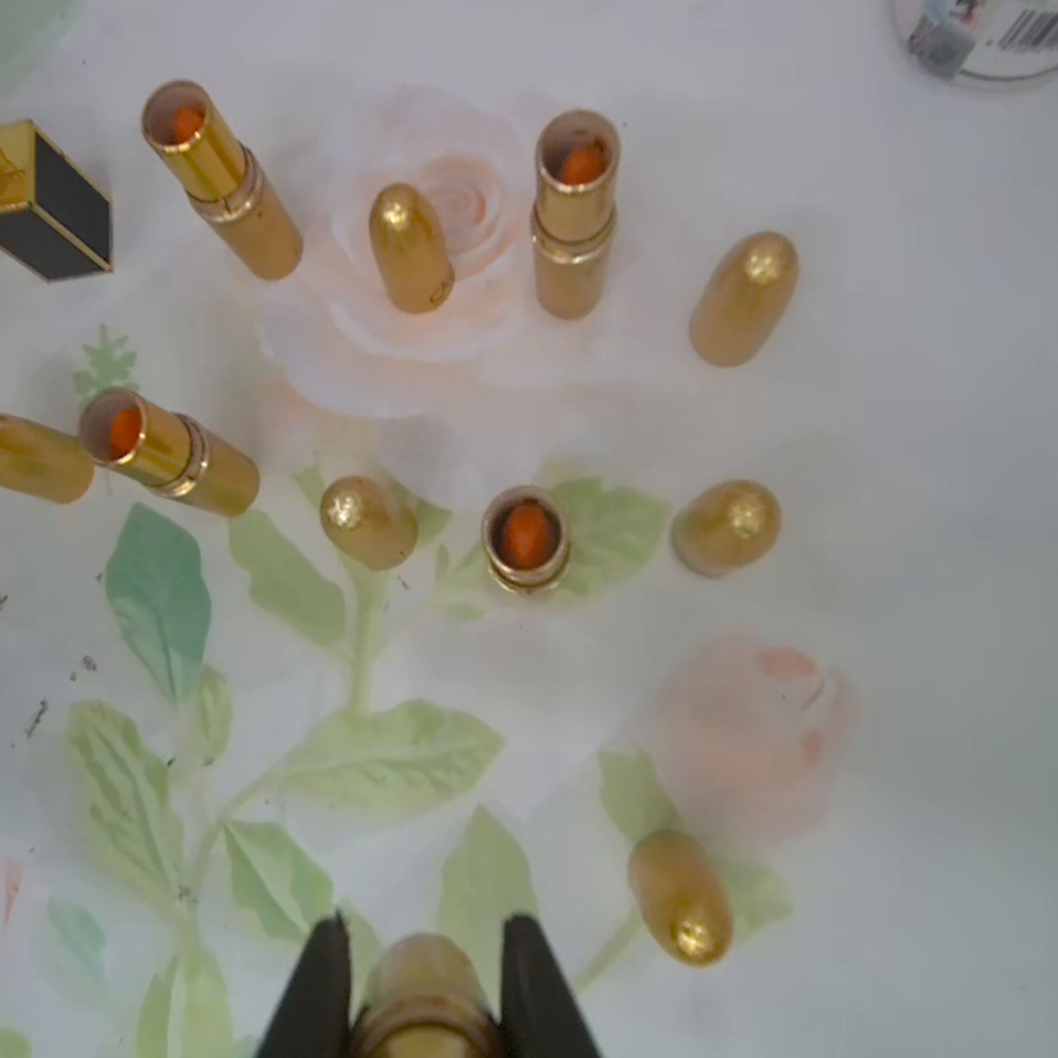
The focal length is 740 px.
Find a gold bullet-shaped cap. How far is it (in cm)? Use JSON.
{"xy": [747, 295], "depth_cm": 16.5}
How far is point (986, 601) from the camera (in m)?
0.177
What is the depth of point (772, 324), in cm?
17.6
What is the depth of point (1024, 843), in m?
0.171
